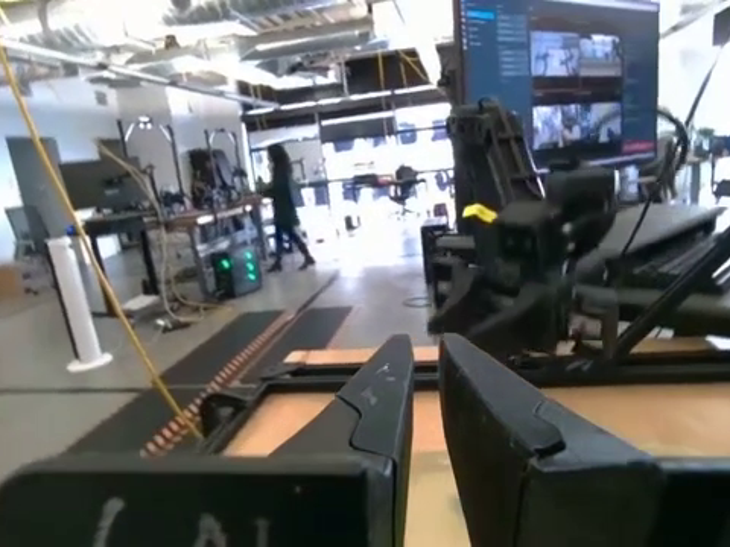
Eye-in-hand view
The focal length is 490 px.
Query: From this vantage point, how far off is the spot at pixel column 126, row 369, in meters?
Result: 3.391 m
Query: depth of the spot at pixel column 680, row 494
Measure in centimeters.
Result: 3.4 cm
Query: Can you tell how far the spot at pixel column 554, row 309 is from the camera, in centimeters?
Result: 39.6 cm
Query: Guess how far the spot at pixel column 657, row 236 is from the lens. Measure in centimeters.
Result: 98.4 cm
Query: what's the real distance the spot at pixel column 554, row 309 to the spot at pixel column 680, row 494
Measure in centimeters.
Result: 38.6 cm
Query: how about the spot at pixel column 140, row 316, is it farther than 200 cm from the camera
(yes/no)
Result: yes
